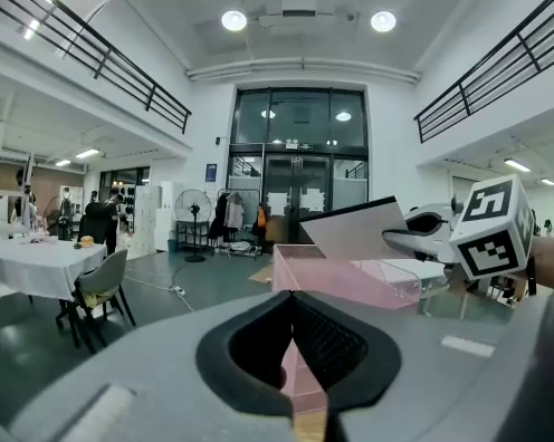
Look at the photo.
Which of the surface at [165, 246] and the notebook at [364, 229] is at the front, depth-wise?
the notebook at [364, 229]
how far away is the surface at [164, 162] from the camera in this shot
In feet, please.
about 13.2 feet
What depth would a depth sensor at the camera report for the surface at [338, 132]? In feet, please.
about 12.2 feet
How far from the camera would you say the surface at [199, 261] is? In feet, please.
about 10.6 feet
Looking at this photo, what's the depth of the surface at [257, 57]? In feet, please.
about 10.4 feet
